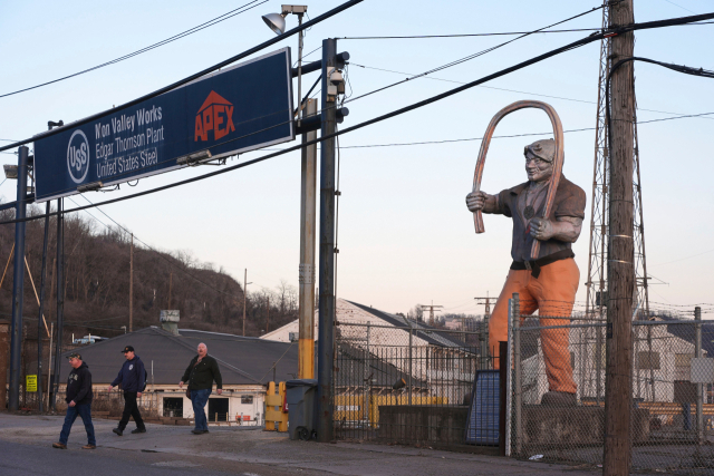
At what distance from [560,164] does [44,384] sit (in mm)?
17579

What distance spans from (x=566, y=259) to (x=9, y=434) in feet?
33.1

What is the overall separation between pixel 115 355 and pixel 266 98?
2490 centimetres

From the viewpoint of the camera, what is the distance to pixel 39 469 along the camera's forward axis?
9.38 meters

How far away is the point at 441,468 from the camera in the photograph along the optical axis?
9.64 meters

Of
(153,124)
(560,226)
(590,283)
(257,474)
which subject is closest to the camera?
(257,474)

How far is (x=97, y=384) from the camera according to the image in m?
32.4

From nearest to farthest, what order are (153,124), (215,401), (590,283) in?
(153,124)
(215,401)
(590,283)

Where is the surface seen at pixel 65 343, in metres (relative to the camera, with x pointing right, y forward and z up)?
(-24.46, 66.25, -8.88)

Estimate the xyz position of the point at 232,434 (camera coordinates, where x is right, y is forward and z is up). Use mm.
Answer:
(-2191, 13922, -3459)

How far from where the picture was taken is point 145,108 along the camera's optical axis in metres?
17.5

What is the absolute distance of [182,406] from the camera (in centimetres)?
3406

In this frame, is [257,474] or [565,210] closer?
[257,474]

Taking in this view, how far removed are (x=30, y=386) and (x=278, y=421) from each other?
34.3 ft

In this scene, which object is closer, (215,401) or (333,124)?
(333,124)

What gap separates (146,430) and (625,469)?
30.9 ft

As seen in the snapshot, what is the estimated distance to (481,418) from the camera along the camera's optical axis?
11.2 metres

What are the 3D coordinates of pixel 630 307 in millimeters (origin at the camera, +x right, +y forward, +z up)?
(2786, 8039, -704)

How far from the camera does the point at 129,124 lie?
17.8 meters

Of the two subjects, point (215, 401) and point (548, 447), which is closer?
point (548, 447)

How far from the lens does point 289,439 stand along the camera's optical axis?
42.4ft

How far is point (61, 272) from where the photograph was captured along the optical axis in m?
20.5

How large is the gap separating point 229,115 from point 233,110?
0.16 metres
